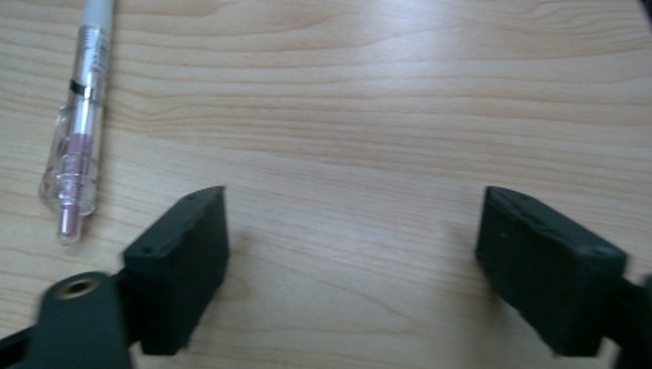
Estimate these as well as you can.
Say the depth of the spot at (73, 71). 0.132 meters
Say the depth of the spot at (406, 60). 0.145 meters
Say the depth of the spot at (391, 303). 0.098 meters
